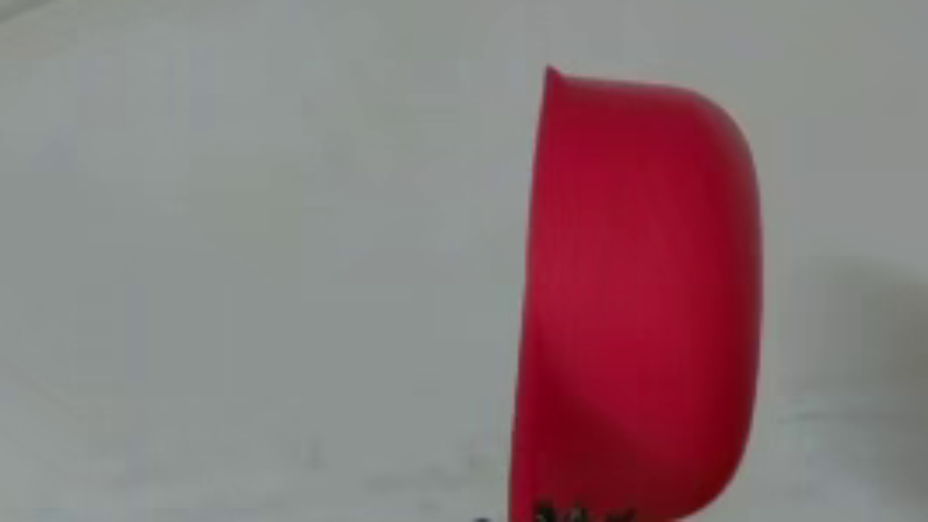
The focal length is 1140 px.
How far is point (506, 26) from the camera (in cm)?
33.9
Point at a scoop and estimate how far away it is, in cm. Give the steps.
Location: (639, 345)
Endpoints: (523, 345), (754, 362)
Apparent span = √((754 − 523)² + (362 − 345)²) = 232 px
Actual span ≈ 2.2 cm
Distance = focal length × actual span / apparent span = 1140 × 2.2 / 232 = 10.8 cm
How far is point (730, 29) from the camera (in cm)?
32.4
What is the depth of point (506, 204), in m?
0.369
